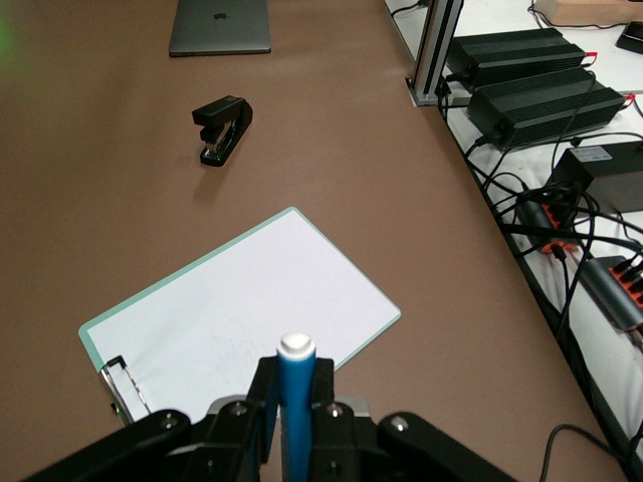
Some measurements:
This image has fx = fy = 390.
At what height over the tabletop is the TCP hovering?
around 25.7 centimeters

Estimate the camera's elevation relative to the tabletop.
around 42.4 centimeters

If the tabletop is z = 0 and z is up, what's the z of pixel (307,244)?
around 0.0 centimeters

